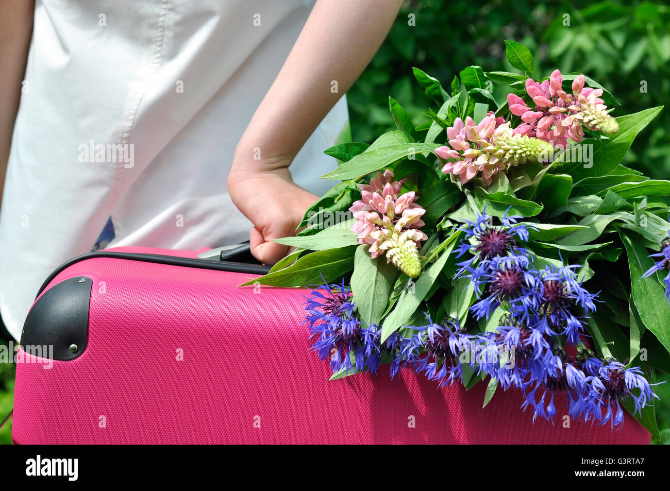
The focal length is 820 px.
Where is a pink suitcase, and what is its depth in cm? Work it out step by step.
Position in the image: (228, 370)
Edges: (26, 332), (645, 440)
Apparent size = √((645 − 26)² + (440 − 332)²) = 628 px
Actual size ≈ 60.2 cm
Depth = focal length × actual size ÷ apparent size = 820 × 60.2 ÷ 628 = 78.6 cm
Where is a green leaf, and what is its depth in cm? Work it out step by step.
Position in the image: (377, 159)
Edges: (321, 176), (437, 145)
Apparent size = √((437 − 321)² + (176 − 145)²) = 120 px
Actual size ≈ 11.2 cm
Depth = focal length × actual size ÷ apparent size = 820 × 11.2 ÷ 120 = 76.5 cm
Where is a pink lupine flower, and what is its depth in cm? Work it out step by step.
Position in the image: (487, 148)
Edges: (435, 152), (550, 144)
Apparent size = √((550 − 435)² + (152 − 144)²) = 115 px
Actual size ≈ 10.5 cm
Depth = focal length × actual size ÷ apparent size = 820 × 10.5 ÷ 115 = 74.9 cm
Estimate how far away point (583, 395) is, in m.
0.704
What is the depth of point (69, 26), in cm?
97.0
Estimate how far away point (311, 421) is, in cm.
78.0
